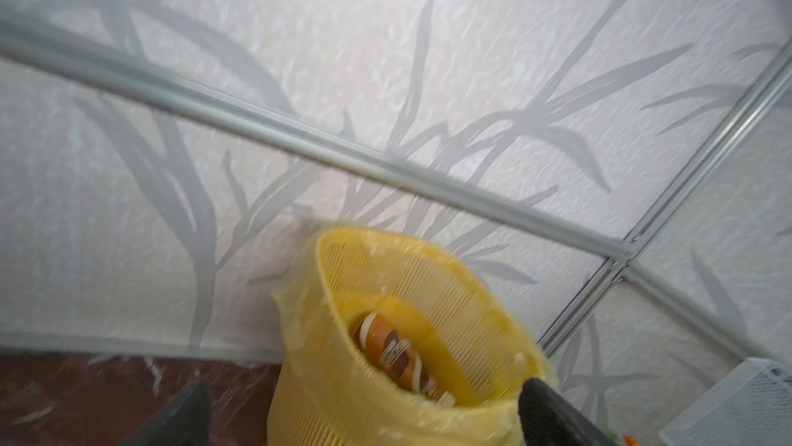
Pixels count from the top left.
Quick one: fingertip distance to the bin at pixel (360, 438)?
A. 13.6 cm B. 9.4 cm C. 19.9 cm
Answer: C.
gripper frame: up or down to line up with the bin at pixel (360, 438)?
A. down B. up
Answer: A.
